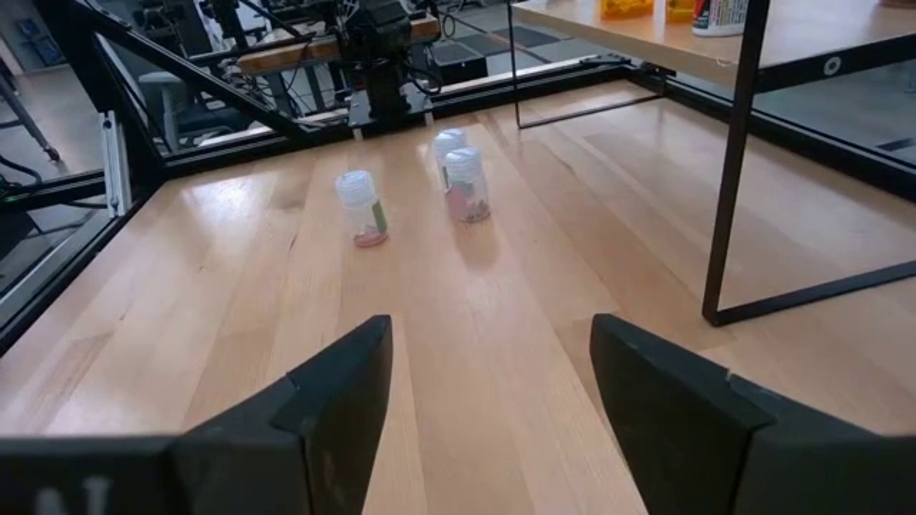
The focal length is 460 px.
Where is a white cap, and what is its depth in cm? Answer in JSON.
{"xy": [354, 185], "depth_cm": 39.4}
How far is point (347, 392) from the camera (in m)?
0.071
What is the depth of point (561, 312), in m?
0.306
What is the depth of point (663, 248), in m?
0.345
